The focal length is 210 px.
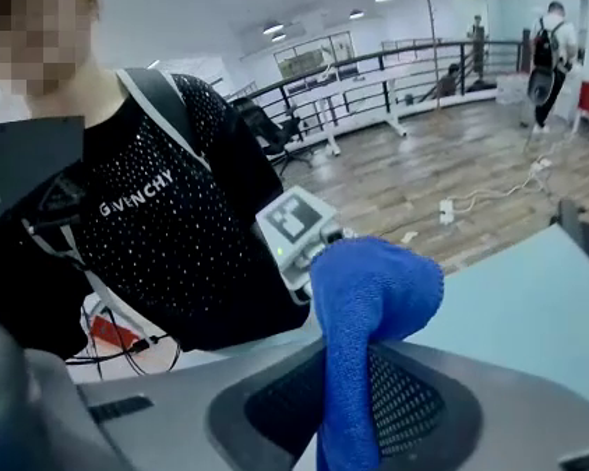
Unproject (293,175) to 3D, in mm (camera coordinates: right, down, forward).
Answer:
(-23, -777, 2717)

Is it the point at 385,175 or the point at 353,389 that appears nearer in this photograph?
the point at 353,389

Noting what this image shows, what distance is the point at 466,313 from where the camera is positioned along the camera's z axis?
1.080 feet

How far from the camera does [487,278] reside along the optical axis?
13.63 inches

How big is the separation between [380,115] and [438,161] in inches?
55.94

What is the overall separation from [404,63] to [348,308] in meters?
3.791

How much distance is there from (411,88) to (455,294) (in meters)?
3.714

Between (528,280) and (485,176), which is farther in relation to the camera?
(485,176)

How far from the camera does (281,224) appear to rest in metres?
0.240

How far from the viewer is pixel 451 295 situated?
1.212 ft

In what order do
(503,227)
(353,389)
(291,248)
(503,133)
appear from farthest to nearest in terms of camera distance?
(503,133), (503,227), (291,248), (353,389)

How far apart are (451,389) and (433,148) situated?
269.5 centimetres

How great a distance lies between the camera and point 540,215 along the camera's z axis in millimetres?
966

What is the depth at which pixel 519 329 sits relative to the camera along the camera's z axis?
0.819ft

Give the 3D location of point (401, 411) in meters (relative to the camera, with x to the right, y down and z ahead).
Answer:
(0.040, 0.074, 0.065)

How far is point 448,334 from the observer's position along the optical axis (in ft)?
1.065

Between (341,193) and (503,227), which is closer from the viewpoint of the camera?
(503,227)

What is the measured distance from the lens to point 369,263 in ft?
0.340

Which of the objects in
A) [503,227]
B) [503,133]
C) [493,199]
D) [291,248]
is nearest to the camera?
[291,248]

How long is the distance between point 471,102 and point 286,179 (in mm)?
3381

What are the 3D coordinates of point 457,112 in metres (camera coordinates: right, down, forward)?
(2.387, -1.952, 2.343)

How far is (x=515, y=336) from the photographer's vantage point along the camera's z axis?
0.248 meters

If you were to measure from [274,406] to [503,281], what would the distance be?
53.6 centimetres
